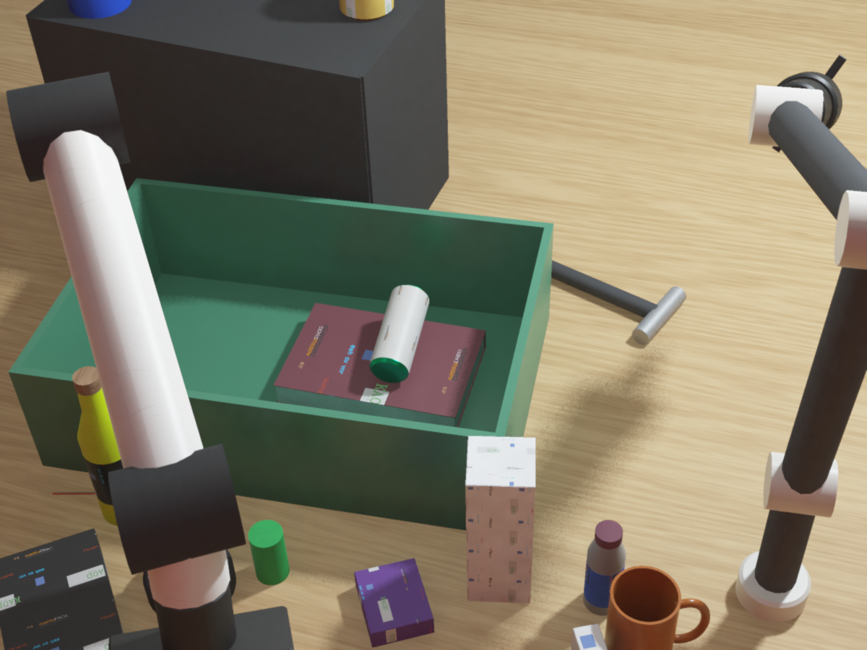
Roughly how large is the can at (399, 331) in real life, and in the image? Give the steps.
True size ≈ 14.0 cm
Endpoints: (385, 381), (413, 285)
Size in pixels = sqrt((413 - 385)^2 + (381 - 285)^2) = 100 px
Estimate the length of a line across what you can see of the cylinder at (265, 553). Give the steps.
True size ≈ 3.8 cm
Endpoints: (252, 556), (285, 549)
Size in pixels = sqrt((285 - 252)^2 + (556 - 549)^2) = 34 px
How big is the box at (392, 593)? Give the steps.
True size ≈ 9.0 cm
Endpoints: (385, 565), (403, 639)
Size in pixels = sqrt((403 - 385)^2 + (639 - 565)^2) = 76 px
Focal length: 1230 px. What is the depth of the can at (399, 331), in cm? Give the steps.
Distance from the camera = focal length * true size / size in pixels = 1230 * 14.0 / 100 = 172.2 cm
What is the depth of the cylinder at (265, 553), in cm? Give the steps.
Distance from the camera = focal length * true size / size in pixels = 1230 * 3.8 / 34 = 137.5 cm
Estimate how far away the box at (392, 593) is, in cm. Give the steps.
Distance from the camera = focal length * true size / size in pixels = 1230 * 9.0 / 76 = 145.7 cm
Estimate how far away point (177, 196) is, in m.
1.75
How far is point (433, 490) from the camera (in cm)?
145.1
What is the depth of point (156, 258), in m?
1.83
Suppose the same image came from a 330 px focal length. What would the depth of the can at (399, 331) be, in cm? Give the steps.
Distance from the camera = focal length * true size / size in pixels = 330 * 14.0 / 100 = 46.2 cm
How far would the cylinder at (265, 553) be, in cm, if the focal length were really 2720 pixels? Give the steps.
Distance from the camera = focal length * true size / size in pixels = 2720 * 3.8 / 34 = 304.0 cm
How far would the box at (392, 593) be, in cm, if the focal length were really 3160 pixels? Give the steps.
Distance from the camera = focal length * true size / size in pixels = 3160 * 9.0 / 76 = 374.2 cm
